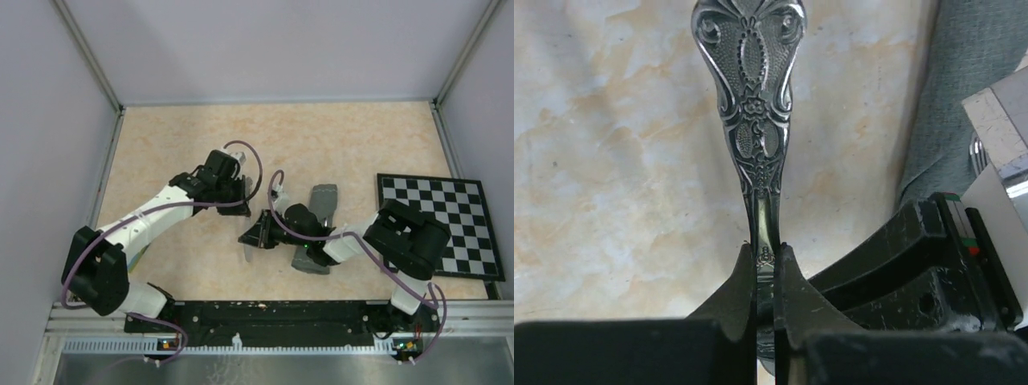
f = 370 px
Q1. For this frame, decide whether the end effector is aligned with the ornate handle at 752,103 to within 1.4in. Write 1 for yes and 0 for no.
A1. 0

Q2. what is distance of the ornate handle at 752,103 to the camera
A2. 3.8in

